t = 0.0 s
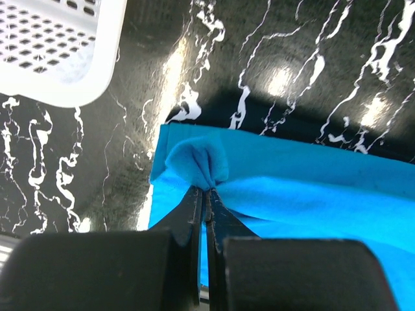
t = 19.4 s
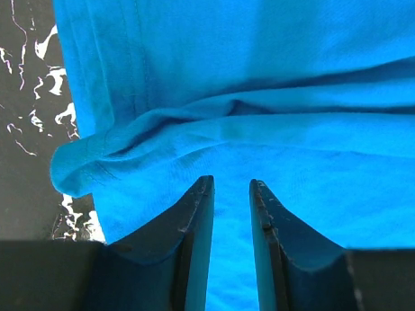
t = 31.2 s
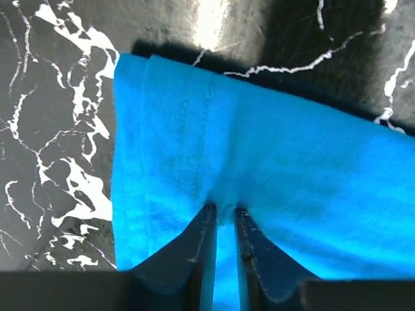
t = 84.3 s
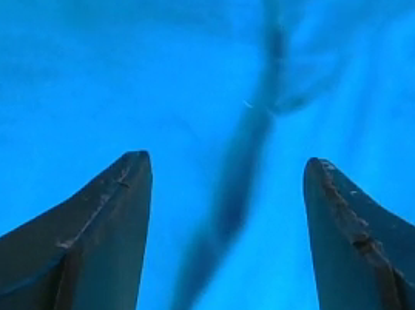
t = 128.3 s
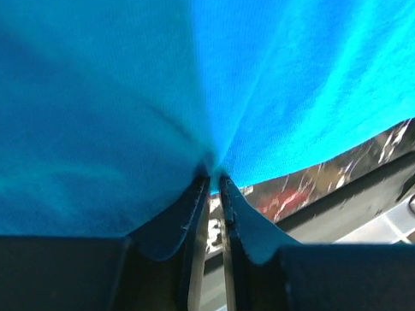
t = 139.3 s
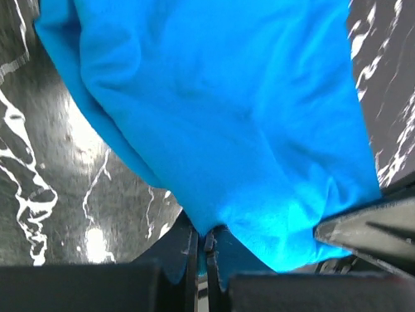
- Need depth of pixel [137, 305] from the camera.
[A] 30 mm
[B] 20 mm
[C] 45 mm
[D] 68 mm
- A
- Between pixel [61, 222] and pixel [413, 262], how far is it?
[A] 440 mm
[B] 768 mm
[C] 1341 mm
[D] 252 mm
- D
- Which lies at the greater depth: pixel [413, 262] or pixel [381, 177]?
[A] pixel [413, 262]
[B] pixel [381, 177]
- B
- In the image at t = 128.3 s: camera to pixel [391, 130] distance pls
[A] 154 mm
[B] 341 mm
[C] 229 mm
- C
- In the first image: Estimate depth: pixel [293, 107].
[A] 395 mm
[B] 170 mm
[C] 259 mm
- C
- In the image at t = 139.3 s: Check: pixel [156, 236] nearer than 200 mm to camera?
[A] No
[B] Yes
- A
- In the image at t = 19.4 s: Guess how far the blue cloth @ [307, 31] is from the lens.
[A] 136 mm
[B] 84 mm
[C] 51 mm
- A
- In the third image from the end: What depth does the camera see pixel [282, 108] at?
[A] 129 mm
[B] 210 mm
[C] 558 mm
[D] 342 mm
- B
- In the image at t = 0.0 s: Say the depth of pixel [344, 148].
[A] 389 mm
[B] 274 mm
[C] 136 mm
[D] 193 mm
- B
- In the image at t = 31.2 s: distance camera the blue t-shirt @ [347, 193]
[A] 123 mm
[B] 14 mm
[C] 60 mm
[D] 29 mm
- A
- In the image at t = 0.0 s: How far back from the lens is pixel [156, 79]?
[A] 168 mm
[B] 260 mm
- B
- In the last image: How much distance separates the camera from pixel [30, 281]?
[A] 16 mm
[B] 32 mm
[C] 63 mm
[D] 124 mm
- B
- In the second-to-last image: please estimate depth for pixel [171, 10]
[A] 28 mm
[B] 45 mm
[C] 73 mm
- C
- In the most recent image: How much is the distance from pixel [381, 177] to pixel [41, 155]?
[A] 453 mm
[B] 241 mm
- A
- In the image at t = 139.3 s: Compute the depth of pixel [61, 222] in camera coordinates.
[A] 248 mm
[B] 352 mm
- A
